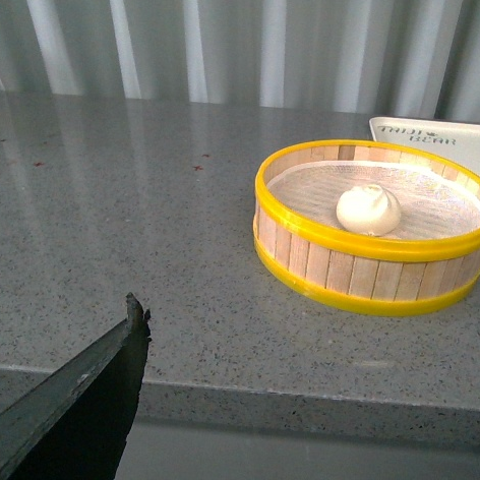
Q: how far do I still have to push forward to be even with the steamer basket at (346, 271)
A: roughly 170 mm
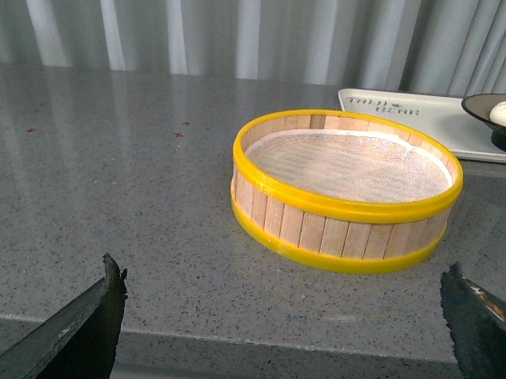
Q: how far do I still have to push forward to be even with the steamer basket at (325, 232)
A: roughly 170 mm
